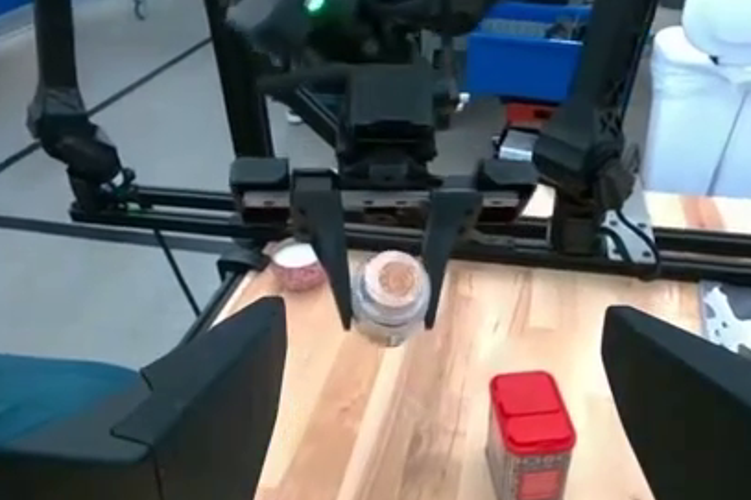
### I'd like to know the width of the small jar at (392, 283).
0.039 metres

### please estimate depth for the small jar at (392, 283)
0.303 metres

